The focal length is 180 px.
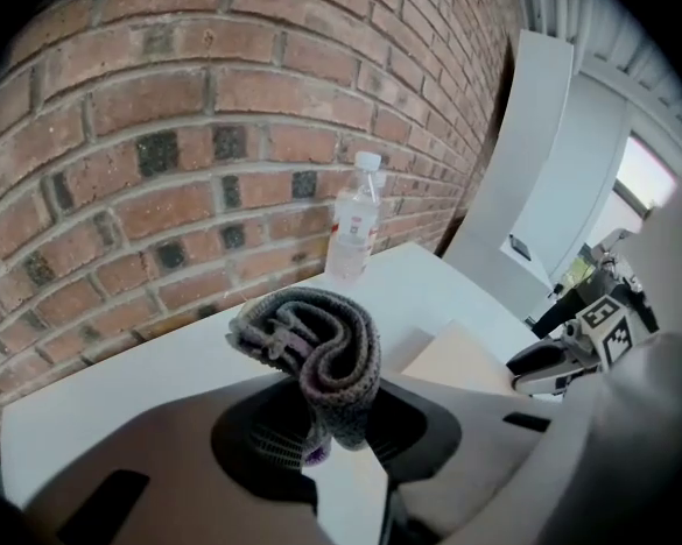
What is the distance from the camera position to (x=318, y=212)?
29.6 centimetres

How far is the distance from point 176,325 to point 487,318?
2.088ft

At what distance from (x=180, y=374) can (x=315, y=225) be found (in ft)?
1.022

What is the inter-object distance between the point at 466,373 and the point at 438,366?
0.042 metres

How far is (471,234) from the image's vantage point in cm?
83.3

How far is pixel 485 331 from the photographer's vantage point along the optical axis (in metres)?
0.319

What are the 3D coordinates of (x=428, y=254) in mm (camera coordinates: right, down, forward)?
(274, -59, 525)

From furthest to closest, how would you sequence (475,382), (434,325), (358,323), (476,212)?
1. (476,212)
2. (434,325)
3. (475,382)
4. (358,323)

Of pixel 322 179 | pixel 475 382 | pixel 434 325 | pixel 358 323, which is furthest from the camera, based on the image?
pixel 434 325

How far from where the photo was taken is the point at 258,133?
0.164 meters

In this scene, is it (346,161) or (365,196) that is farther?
(346,161)

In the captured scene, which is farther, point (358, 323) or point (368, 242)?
point (368, 242)

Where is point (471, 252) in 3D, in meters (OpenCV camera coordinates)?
(0.723, -0.121, 0.859)

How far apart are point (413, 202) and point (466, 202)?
781mm

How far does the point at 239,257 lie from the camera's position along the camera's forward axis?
240mm

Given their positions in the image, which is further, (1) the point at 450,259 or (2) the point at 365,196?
(1) the point at 450,259

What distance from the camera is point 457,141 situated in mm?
471

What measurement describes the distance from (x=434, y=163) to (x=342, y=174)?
36.6cm

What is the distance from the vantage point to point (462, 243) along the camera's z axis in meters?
0.888

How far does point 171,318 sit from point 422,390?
326 millimetres

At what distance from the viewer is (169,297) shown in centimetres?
18.5

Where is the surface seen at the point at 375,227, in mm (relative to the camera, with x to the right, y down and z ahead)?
(53, -68, 263)

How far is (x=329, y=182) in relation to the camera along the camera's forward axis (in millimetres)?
273
